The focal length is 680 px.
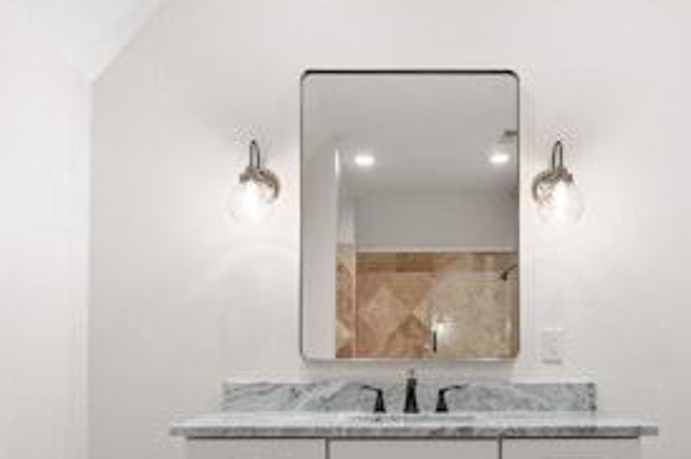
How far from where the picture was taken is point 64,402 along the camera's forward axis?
2245 mm

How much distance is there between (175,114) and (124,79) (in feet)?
0.69

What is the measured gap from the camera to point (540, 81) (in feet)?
7.97

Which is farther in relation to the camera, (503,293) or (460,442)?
(503,293)

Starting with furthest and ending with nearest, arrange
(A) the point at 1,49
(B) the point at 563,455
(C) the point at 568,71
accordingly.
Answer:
(C) the point at 568,71 > (A) the point at 1,49 > (B) the point at 563,455

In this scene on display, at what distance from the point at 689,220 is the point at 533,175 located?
22.3 inches

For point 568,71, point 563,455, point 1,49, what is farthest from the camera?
point 568,71

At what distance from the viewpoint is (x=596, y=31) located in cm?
244

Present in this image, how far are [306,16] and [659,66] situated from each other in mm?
1245

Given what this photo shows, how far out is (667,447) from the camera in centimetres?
215

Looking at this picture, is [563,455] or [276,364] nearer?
[563,455]

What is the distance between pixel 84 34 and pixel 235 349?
3.63 feet

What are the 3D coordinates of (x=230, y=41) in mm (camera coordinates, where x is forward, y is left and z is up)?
(2559, 379, 627)

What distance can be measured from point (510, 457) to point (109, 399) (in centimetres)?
140

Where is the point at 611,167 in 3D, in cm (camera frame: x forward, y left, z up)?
(236, -94, 21)

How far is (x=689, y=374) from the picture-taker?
2.19 m

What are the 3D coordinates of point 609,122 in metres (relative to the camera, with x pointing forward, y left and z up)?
(2.38, -0.93, 0.36)

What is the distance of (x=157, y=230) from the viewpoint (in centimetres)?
246

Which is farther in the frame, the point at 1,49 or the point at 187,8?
the point at 187,8

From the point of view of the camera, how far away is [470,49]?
2473 millimetres

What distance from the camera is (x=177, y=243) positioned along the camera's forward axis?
96.3 inches

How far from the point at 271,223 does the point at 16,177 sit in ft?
2.53

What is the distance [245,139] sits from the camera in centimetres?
251
